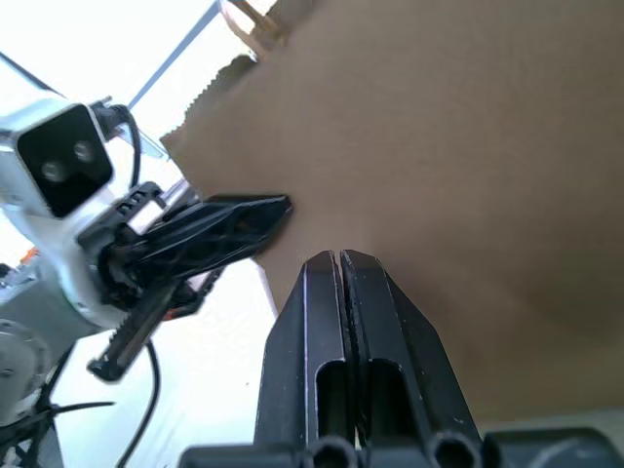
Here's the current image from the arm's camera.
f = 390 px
### Give me the range from the camera to the spot at pixel (56, 353). [centimeters]
20.0 cm.

### How distant is the spot at pixel (413, 24) from the spot at pixel (196, 145) in centimeters?
7.9 cm.

### what depth is the spot at pixel (493, 320) at
[centimeters]
9.4 cm.

### Can you tell how far the spot at pixel (248, 253) is from the camera in centimeters?
13.9 cm.

### Which is the far one, the spot at pixel (45, 244) or the spot at pixel (196, 145)?
The spot at pixel (45, 244).

### Estimate how far from the lens the spot at pixel (165, 224) is. [centimeters]
15.4 cm.

### What's the as-the-crow-flies distance from the spot at pixel (56, 353) to the spot at pixel (45, 244) in centimeters?
7.4 cm.

